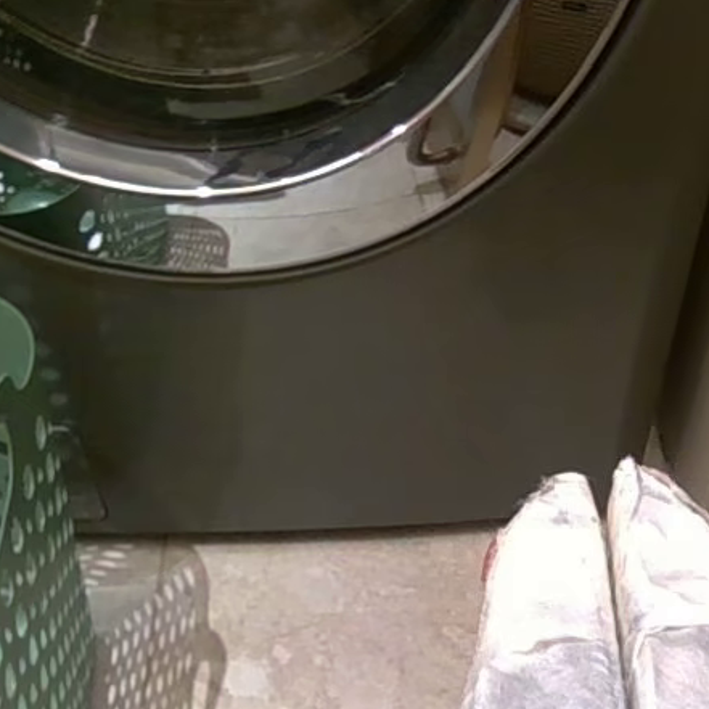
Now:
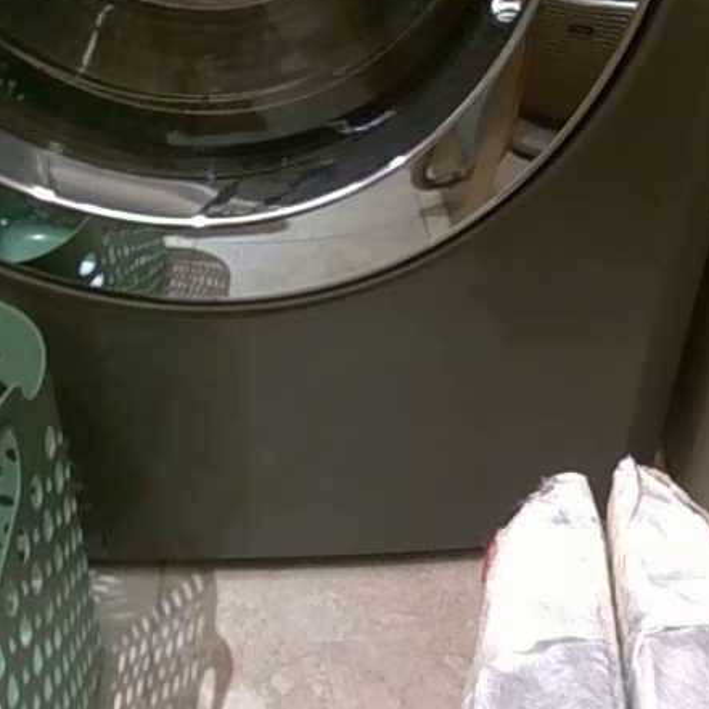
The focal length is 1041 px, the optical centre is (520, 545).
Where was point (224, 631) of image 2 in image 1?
[224, 606]
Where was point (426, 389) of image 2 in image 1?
[416, 373]
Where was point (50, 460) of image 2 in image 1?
[41, 451]
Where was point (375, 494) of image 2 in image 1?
[366, 480]
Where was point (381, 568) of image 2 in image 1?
[374, 555]
